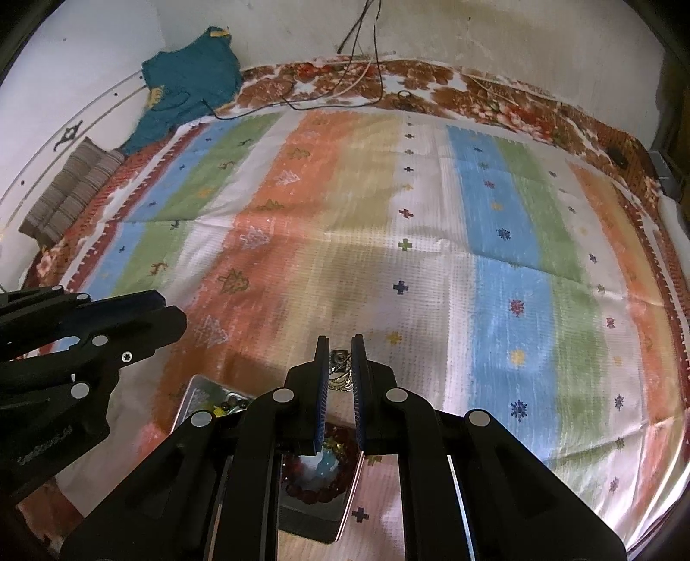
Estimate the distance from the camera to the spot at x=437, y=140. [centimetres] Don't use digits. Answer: Forty-five centimetres
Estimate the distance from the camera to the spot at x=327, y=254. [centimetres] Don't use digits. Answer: Thirty-one centimetres
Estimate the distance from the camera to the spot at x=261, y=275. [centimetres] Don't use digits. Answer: Thirty centimetres
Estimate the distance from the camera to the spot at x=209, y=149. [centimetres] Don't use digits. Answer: Forty-eight centimetres
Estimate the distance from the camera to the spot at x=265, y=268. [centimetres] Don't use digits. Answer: Thirty-one centimetres
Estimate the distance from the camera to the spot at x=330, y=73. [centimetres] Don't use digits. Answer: Sixty-six centimetres
